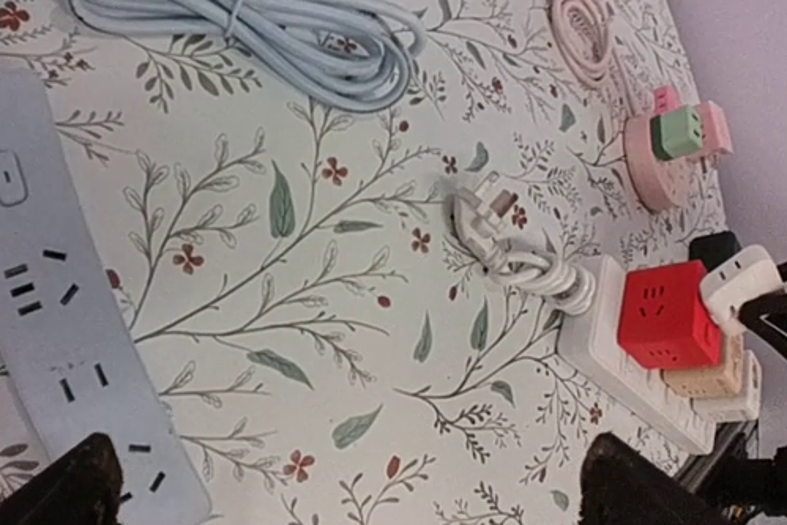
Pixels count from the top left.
- If the arm on the image's right takes whichever of the two is further right, which does it take, the red cube-shaped plug or the white power strip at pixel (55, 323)?
- The red cube-shaped plug
- If a strip of tape covers one side edge of the picture far enough to hide the white power strip but not the tan cube at pixel (718, 382), which edge is it on: left or right?
- Left
- Which wording, farther from or closer to, turns 'the white power strip is ___ the lens than the red cube-shaped plug' into an incorrect statement?
- Farther from
